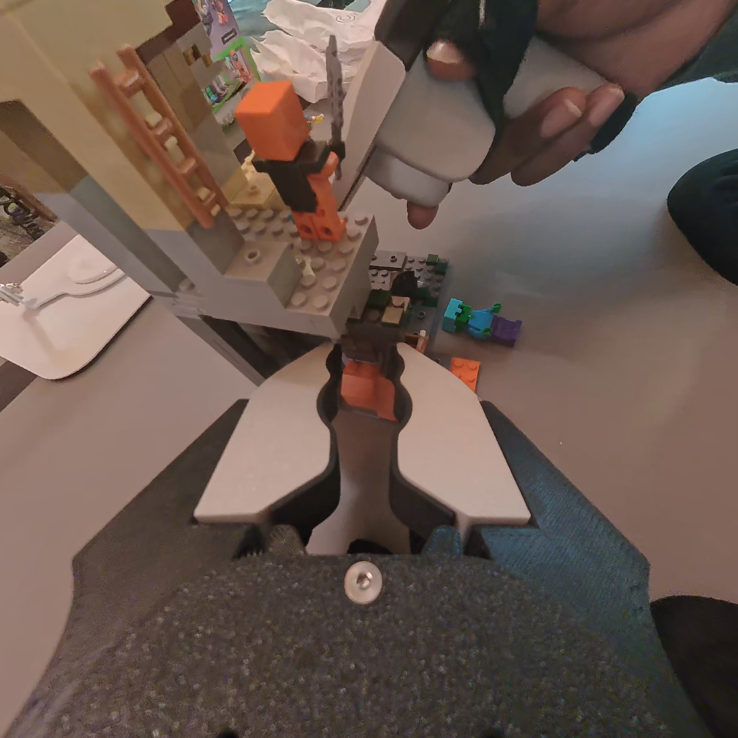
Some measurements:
Subtracting the depth of the spot at pixel (715, 457) from that of the spot at pixel (324, 84) gives 9 in.
The spot at pixel (93, 211) has a depth from the camera of 3 in.
The spot at pixel (231, 394) lies at a distance from the spot at pixel (93, 211) of about 5 in.
In this photo, of the spot at pixel (231, 394) and the spot at pixel (382, 659), the one closer to the camera is the spot at pixel (382, 659).
Of the spot at pixel (183, 361) and the spot at pixel (305, 125), the one nearer the lens is the spot at pixel (305, 125).
The distance of the spot at pixel (715, 457) from the spot at pixel (382, 659) is about 7 in.
